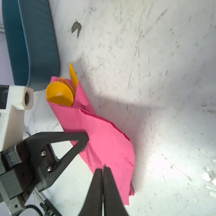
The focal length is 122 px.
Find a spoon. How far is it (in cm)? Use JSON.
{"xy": [59, 93], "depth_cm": 18.4}
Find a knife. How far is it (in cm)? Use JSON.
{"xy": [74, 76], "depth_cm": 19.8}
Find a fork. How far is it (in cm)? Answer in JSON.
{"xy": [64, 80], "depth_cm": 18.4}
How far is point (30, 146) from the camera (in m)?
0.157
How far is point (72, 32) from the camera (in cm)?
22.4
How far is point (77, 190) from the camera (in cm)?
28.4
